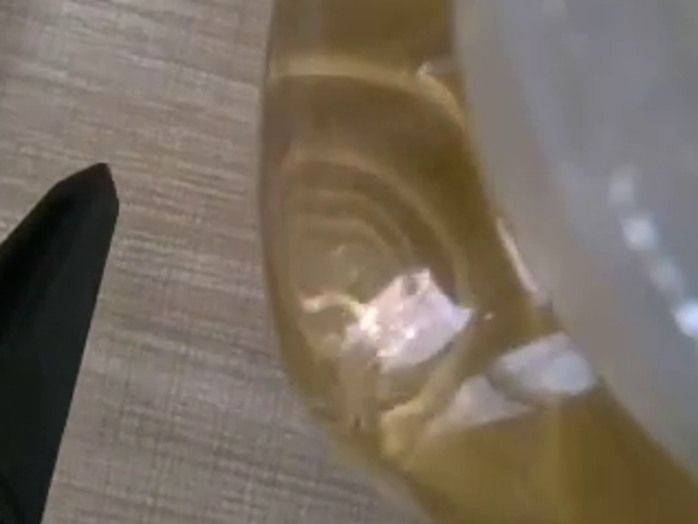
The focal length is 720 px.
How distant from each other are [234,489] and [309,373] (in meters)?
0.036

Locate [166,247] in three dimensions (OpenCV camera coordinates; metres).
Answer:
(-0.046, -0.004, 0.180)

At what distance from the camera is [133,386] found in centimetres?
18.4

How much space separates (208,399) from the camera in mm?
184

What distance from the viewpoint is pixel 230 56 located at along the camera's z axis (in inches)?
6.89

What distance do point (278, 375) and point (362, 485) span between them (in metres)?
0.035

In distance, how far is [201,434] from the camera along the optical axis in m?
0.185

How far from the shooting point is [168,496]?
18.7 cm

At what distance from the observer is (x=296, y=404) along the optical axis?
0.184m

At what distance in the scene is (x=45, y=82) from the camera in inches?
6.91

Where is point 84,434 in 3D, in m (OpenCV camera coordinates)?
(-0.067, 0.044, 0.185)

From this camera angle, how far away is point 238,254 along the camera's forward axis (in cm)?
18.0

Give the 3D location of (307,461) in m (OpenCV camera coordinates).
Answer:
(-0.011, 0.050, 0.186)

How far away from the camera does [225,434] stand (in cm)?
18.5
